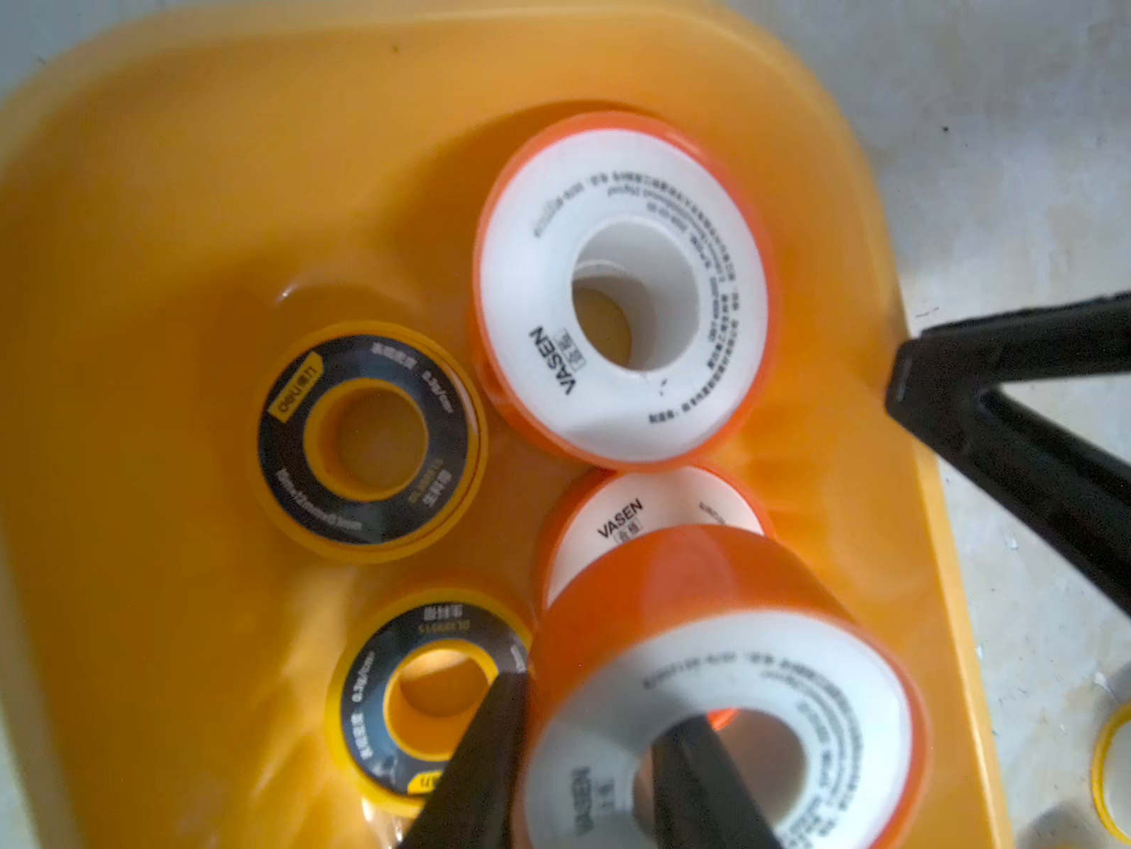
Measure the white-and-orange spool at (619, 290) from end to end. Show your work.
Real size ≈ 6.7 cm
Edge pixels: (474, 288), (775, 294)
Size in the image = √((775 - 474)² + (294 - 288)²) = 301 px
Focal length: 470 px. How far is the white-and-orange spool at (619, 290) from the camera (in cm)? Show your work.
Depth = focal length · real size / size in the image = 470 · 6.7 / 301 = 10.5 cm
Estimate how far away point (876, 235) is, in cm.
10.1
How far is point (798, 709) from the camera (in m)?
0.072
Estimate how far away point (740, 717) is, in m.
0.077
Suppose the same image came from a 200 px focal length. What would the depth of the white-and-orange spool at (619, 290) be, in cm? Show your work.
Depth = focal length · real size / size in the image = 200 · 6.7 / 301 = 4.5 cm
